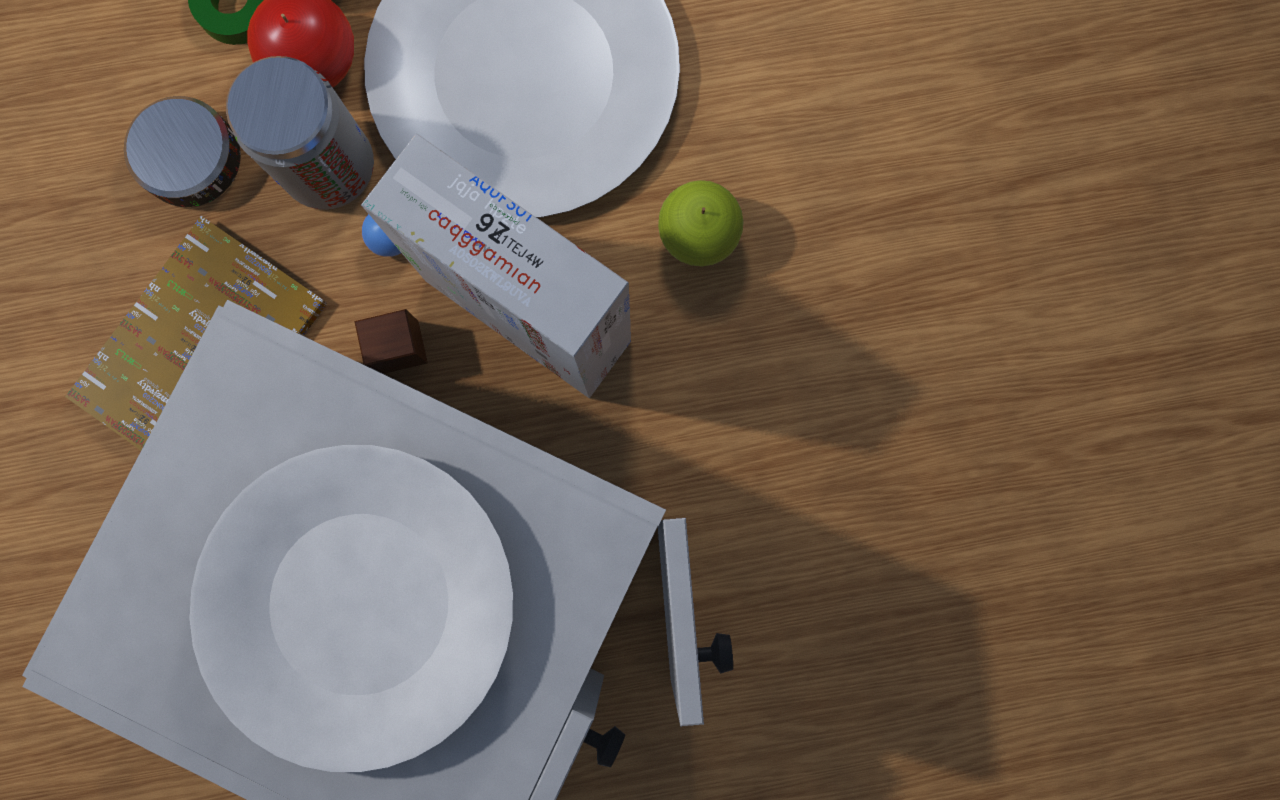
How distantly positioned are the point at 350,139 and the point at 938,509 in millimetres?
544

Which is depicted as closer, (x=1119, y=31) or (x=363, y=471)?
(x=363, y=471)

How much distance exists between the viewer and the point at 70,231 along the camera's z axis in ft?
3.039

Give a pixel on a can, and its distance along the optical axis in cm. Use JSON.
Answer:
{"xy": [182, 151], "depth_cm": 89.8}

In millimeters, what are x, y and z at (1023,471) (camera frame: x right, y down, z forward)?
(309, 58, 904)

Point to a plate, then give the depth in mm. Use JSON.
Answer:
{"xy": [351, 608], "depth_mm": 674}

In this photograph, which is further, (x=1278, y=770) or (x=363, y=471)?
(x=1278, y=770)

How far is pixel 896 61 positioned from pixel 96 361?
702 millimetres

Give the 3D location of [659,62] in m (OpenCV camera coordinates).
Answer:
(0.016, -0.280, 0.928)

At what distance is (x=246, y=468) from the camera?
0.688 meters

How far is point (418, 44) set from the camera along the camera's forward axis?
0.936 m

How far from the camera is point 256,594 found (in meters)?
0.672

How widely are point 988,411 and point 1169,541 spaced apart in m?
0.176

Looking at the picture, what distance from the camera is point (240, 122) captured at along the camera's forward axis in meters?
0.798

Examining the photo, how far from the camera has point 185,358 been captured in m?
0.901

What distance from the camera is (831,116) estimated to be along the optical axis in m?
0.939

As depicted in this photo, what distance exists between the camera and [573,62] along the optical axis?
940 millimetres

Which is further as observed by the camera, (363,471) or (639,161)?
(639,161)

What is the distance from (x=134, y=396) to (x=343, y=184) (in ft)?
0.785
